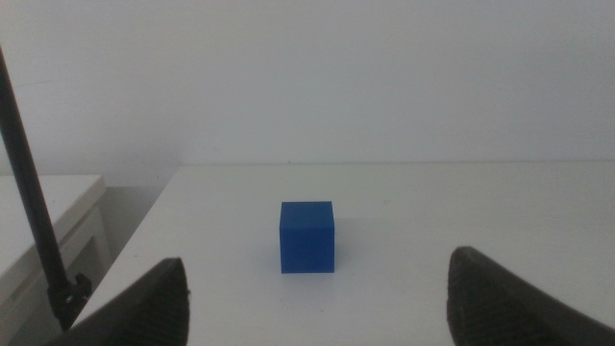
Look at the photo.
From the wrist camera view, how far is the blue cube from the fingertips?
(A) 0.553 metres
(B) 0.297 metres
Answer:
B
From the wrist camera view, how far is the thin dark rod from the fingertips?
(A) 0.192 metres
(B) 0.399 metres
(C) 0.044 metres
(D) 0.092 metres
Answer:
B
